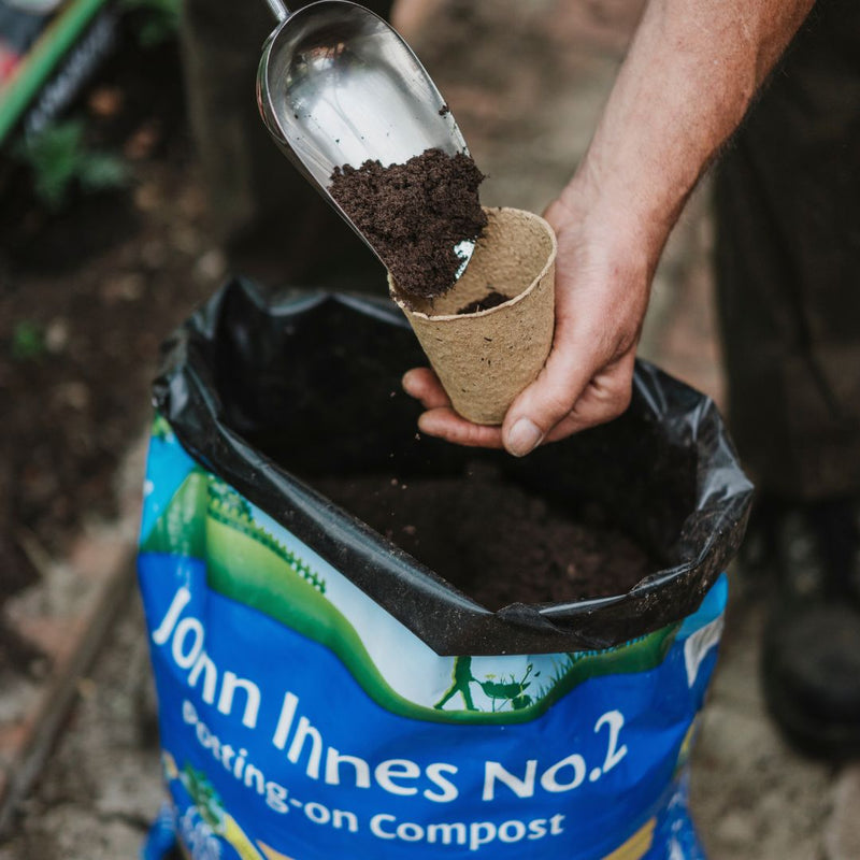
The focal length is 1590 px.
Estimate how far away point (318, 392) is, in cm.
90.1
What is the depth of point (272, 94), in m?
0.749
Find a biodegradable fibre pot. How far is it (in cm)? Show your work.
Position in the image: (500, 329)
Edges: (459, 413), (528, 213)
Span in the image = √((528 - 459)² + (413 - 213)²) = 212 px
Actual span ≈ 10.0 cm
Distance = focal length · actual span / span in the image = 1590 · 10.0 / 212 = 75.0 cm
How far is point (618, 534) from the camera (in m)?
0.890
